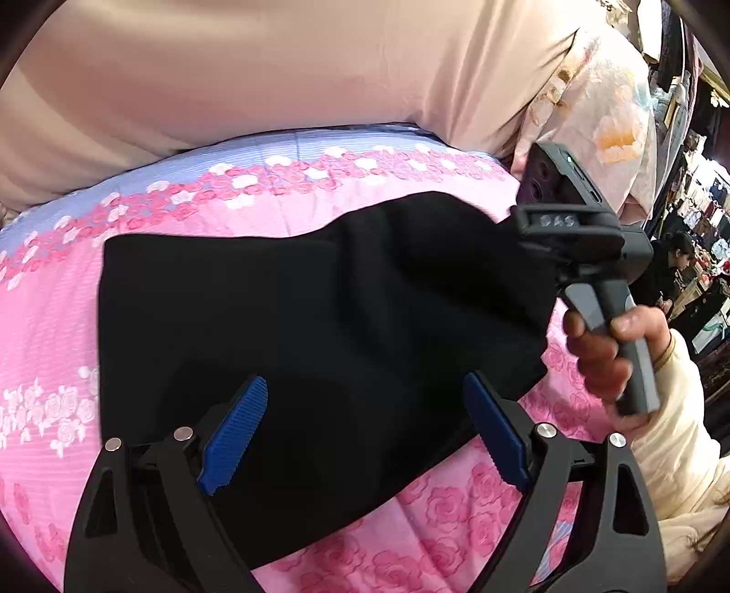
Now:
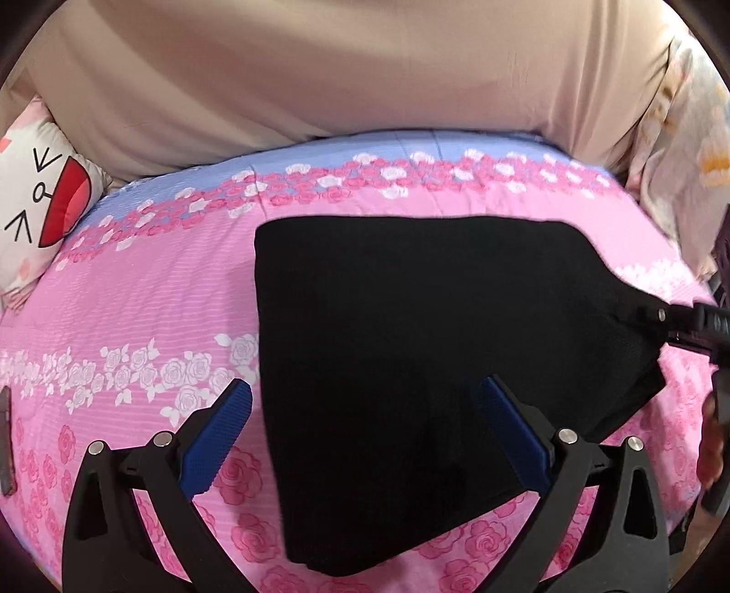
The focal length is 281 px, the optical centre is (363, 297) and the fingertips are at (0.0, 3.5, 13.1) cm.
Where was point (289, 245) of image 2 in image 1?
[124, 267]
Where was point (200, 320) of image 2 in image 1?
[67, 354]
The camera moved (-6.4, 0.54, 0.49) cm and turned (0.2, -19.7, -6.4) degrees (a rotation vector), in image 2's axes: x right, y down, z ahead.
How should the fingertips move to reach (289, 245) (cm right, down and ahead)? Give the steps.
Match in image 1: (124, 267)
Lens distortion: too large to triangulate
Depth by eye: about 18.0 cm
Right of the camera: about -4.9 cm
Down from the camera: about -3.4 cm
Offset = (right, down, depth) - fingertips = (-4.9, -3.4, 18.0) - (0.0, 3.5, 13.1) = (-4.9, -6.9, 4.9) cm
Between the fingers? no
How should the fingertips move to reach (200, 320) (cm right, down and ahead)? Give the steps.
Match in image 1: (67, 354)
Lens distortion: too large to triangulate
Depth by eye: about 20.7 cm
Right of the camera: about -13.7 cm
Down from the camera: about 2.0 cm
Offset = (right, down, depth) - fingertips = (-13.7, 2.0, 20.7) - (0.0, 3.5, 13.1) = (-13.7, -1.5, 7.6) cm
Between the fingers? no
